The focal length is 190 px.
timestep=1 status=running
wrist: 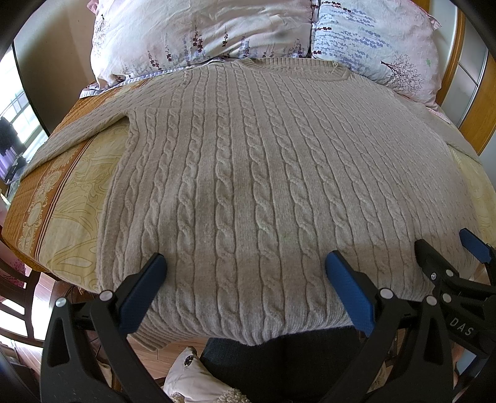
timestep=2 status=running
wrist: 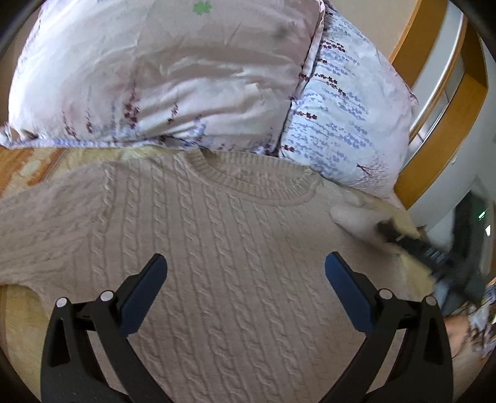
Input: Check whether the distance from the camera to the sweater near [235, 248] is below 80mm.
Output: No
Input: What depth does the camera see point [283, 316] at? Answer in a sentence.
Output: The distance from the camera to point [283, 316] comes out to 150mm.
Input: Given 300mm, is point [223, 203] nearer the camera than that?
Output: Yes
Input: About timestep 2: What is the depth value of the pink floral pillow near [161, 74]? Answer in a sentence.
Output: The camera is separated from the pink floral pillow near [161, 74] by 174mm.
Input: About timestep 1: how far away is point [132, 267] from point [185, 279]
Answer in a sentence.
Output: Between point [185, 279] and point [132, 267], the distance is 35mm.
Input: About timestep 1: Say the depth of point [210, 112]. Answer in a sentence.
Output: Measured from the camera, point [210, 112] is 188mm away.
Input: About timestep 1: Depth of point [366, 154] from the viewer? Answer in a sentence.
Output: The distance between the lens and point [366, 154] is 155mm.
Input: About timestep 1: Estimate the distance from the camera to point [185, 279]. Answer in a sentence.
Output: Along the camera's viewing axis, point [185, 279] is 95mm out.
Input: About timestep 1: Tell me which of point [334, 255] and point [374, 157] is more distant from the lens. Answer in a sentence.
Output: Looking at point [334, 255] and point [374, 157], the one further back is point [374, 157].
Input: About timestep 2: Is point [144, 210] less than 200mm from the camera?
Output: Yes
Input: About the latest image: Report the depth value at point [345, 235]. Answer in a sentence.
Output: Seen from the camera, point [345, 235] lies at a depth of 264mm.
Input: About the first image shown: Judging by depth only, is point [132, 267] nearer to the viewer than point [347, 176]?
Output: Yes
